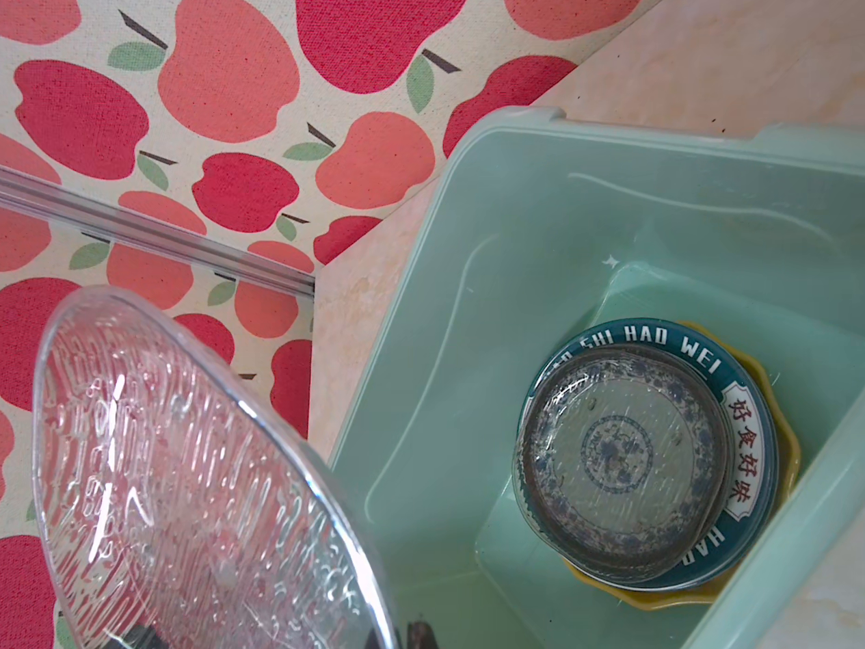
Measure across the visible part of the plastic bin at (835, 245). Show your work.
Physical size ≈ 25.1 cm
Edges: (417, 242), (825, 550)
Size in pixels = sqrt((825 - 417)^2 + (550 - 242)^2) = 511 px
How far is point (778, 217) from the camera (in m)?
0.189
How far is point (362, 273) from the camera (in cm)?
74.9
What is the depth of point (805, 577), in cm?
13.9
